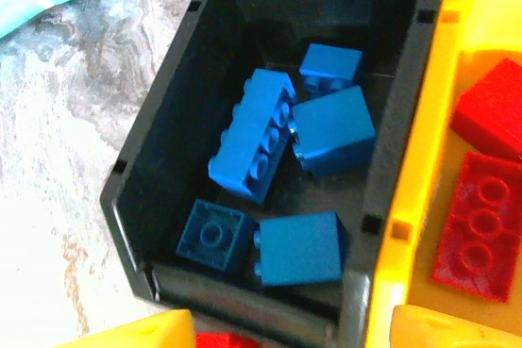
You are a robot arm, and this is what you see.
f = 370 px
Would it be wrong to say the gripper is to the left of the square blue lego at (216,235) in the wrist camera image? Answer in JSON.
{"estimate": "yes"}
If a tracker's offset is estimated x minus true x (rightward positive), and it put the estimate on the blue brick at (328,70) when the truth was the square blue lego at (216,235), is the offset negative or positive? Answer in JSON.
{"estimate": "positive"}
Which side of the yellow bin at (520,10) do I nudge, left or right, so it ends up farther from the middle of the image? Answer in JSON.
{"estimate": "left"}
